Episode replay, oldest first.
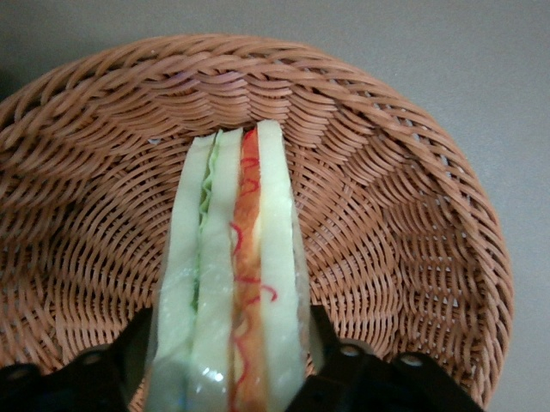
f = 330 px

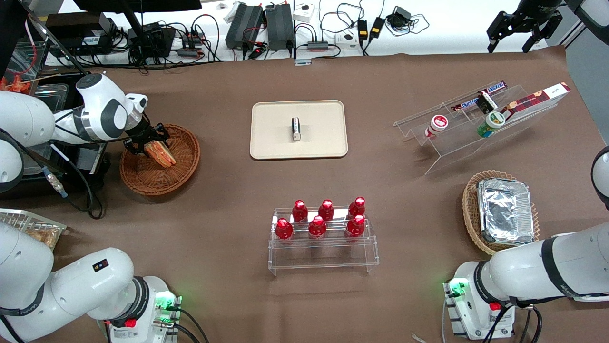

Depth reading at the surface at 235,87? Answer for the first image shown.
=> Around 0.144 metres
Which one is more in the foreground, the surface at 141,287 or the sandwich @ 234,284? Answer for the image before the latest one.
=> The sandwich @ 234,284
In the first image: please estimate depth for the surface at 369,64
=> Around 0.188 metres
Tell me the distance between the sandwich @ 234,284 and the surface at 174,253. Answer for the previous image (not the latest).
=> Around 0.028 metres
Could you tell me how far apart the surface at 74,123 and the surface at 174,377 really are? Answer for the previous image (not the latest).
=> Around 0.113 metres
